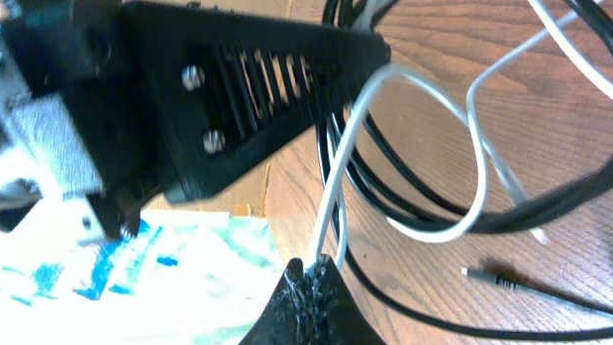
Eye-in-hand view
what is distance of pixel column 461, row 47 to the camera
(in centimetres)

25.0

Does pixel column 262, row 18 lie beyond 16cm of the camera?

no

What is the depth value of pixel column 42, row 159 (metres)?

0.082

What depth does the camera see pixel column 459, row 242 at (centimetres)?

24.4

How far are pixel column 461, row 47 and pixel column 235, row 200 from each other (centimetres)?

77.2

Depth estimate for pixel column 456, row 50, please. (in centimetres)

25.6

